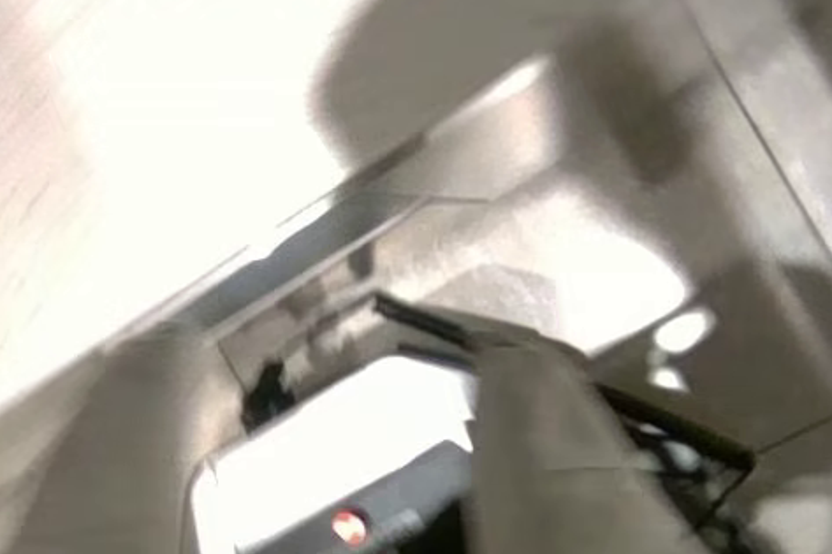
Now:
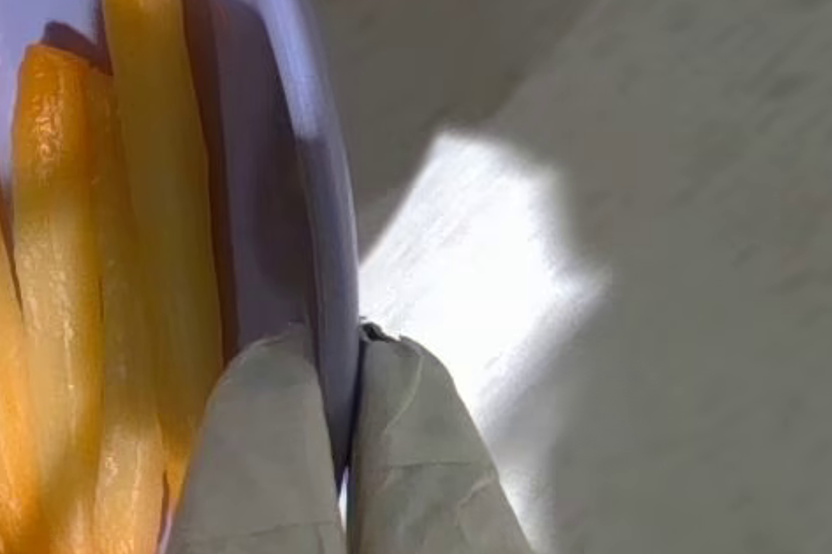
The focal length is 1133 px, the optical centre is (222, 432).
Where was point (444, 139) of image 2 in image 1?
out of view
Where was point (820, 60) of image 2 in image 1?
out of view
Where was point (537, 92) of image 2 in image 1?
out of view
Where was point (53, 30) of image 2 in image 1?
out of view
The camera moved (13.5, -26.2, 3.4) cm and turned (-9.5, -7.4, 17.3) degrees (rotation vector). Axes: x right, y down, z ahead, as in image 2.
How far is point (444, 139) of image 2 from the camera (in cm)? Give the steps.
In image 1: out of view, so can't triangulate
Depth by eye ≈ 20.6 cm
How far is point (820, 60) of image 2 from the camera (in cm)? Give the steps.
In image 1: out of view, so can't triangulate
Depth by eye ≈ 18.3 cm
